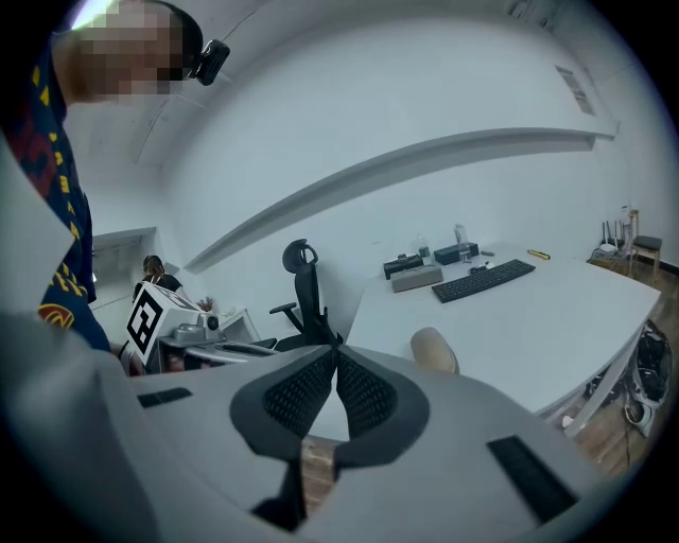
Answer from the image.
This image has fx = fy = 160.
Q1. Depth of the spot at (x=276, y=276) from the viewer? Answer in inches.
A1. Approx. 53.0in

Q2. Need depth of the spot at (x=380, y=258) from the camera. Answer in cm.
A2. Approx. 109.2cm

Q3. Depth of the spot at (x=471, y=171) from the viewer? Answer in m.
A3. Approx. 0.783m

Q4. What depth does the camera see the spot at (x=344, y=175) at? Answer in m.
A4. Approx. 0.966m

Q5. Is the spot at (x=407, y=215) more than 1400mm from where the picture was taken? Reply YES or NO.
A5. NO

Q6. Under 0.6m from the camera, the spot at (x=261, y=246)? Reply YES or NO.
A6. NO

